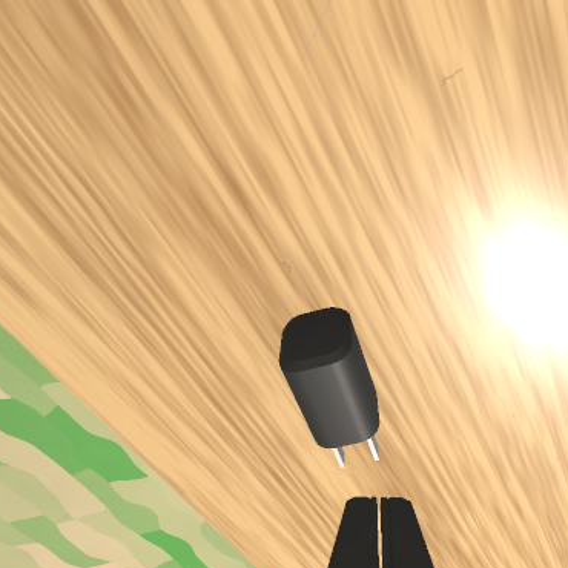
Am I, at my fingertips, closer than 5.1 centimeters to the plug at pixel x=330, y=379? (Y/N) -> Y
Does point x=565, y=59 lie closer than 6.7 centimeters to the tips of the claw? (Y/N) -> N
Going 3 centimeters along the direction the fingers point: short of point x=519, y=396 still? (Y/N) -> Y
Sideways adjustment for point x=519, y=396 in cm? Just the number. Positive means right. -> +5.7
